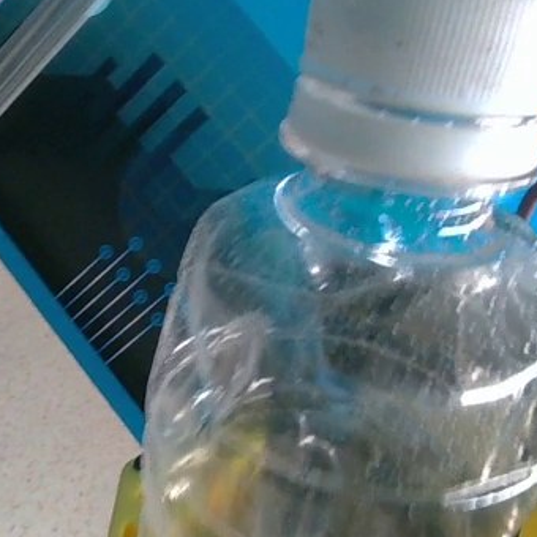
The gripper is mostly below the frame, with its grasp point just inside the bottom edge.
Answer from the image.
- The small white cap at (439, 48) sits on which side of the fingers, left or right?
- Right, I think.
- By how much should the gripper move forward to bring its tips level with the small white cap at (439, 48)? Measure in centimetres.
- Something like 0.5 cm.
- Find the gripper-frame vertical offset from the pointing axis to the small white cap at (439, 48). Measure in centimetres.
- You'd move 6.8 cm up.
